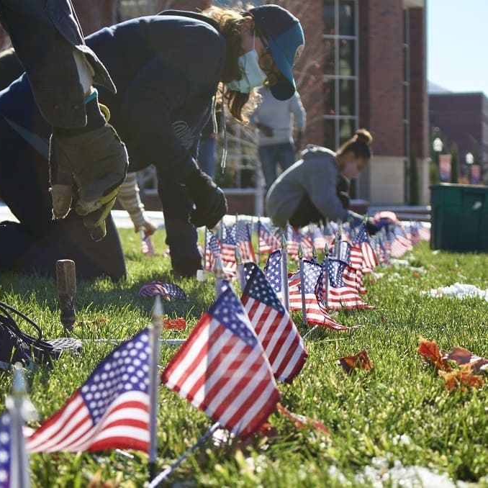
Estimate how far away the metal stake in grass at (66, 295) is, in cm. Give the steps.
Edges: (66, 259), (66, 331)
True size ~ 30.7 cm
Size in pixels = 331 - 259 = 72 px
Focal length ~ 780 px
Distance from the camera = focal length * true size / size in pixels = 780 * 30.7 / 72 = 332.6 cm
